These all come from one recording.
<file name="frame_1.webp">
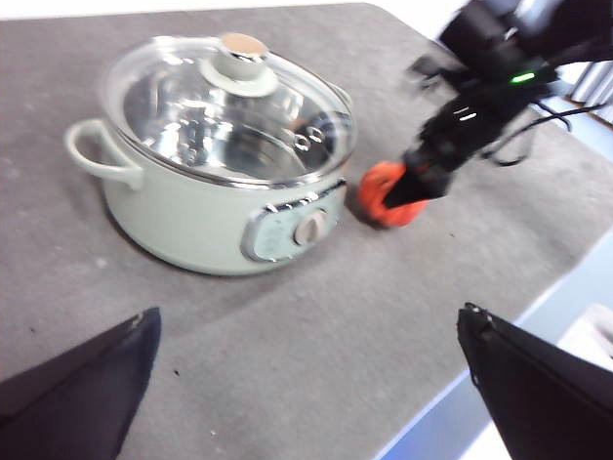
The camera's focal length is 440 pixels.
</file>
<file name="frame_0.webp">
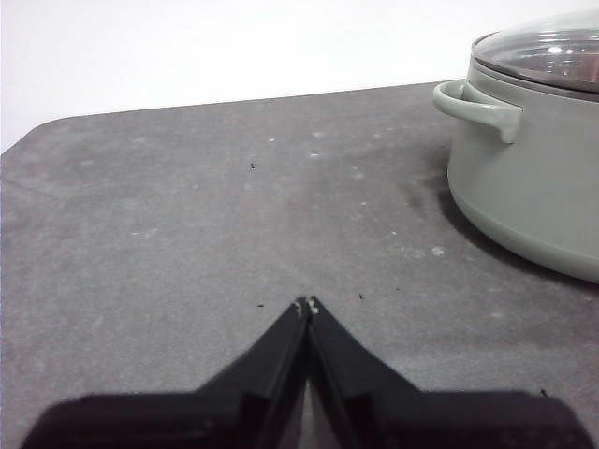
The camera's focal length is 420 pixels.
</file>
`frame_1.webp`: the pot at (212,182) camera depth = 35 cm
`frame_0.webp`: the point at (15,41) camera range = 65 cm
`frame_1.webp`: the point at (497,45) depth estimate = 38 cm
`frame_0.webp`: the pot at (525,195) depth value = 29 cm
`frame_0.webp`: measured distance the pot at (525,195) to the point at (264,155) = 33 cm
